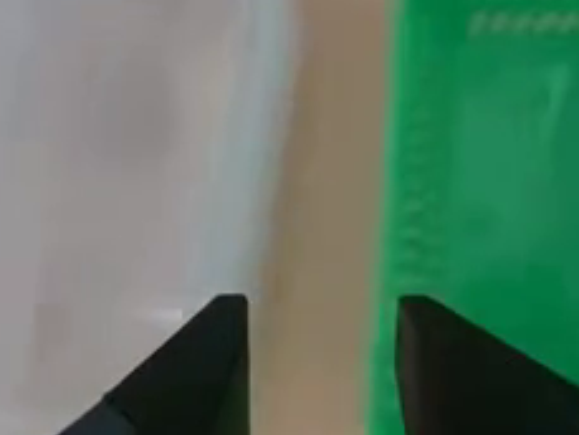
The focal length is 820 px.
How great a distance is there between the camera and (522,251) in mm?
274

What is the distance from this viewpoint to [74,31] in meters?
0.328

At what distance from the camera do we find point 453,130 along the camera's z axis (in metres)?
0.281

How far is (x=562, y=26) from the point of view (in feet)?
0.877

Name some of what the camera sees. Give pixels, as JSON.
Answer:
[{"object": "clear basket", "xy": [3, 145]}]

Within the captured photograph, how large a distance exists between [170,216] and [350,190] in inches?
2.72

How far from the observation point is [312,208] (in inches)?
11.65

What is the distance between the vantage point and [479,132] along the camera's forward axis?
28.0 centimetres

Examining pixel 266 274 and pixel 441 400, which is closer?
pixel 441 400

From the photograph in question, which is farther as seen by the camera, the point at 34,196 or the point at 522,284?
the point at 34,196

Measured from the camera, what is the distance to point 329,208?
29.4 centimetres

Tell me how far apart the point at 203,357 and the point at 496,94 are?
0.217 m

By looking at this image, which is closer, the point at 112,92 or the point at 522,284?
the point at 522,284

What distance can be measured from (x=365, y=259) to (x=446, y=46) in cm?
7.7

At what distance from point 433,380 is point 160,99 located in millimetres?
244

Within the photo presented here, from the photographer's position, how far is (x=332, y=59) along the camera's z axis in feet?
0.988

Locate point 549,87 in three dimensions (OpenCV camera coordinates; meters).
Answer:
(0.086, -0.043, 0.276)

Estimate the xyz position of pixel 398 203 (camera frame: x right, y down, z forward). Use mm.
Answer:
(30, -4, 235)
